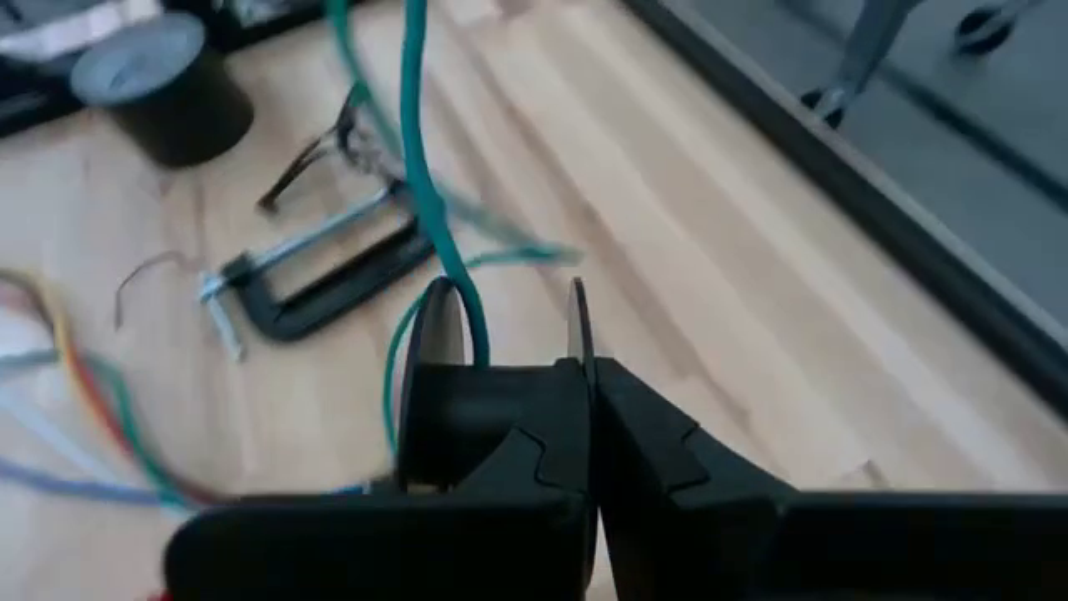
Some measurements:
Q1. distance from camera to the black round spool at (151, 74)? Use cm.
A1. 40.7

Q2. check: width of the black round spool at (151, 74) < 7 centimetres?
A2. no

